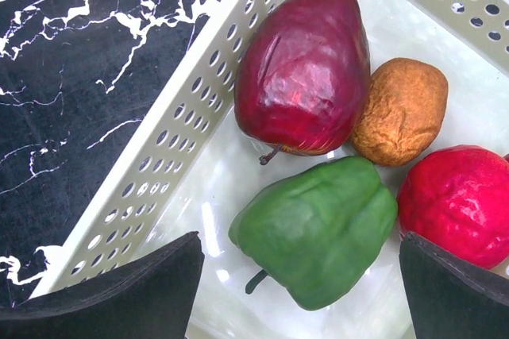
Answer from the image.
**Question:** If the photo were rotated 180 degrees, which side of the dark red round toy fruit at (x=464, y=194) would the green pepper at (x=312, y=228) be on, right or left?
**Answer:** Right.

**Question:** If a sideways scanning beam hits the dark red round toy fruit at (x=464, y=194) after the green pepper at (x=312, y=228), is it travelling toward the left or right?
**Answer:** Right.

